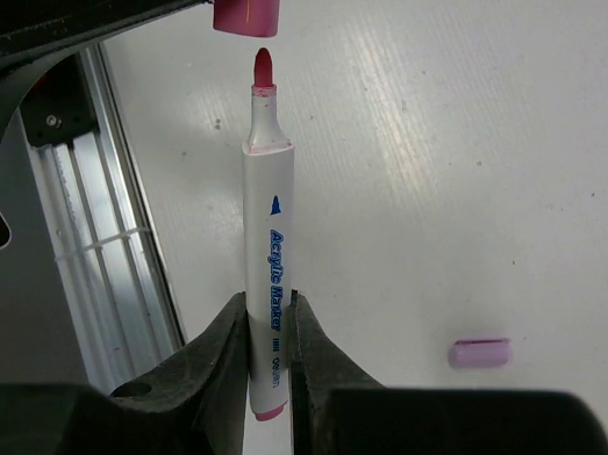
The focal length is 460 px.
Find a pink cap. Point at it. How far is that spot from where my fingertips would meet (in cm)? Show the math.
Where the fingertips would meet: pixel (269, 305), depth ≈ 14.9 cm
Pink cap: pixel (251, 13), depth ≈ 8.4 cm
Forward = object depth - fingertip depth = 8.4 - 14.9 = -6.5 cm
Right of the fingertips ≈ -0.1 cm
Down from the fingertips ≈ -6.2 cm
Distance = √(forward² + right² + down²) = √((-6.5)² + (-0.1)² + (-6.2)²) = 9.0 cm
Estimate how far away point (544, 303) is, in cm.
35.5
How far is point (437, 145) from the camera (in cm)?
37.3
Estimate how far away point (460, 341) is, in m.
0.360
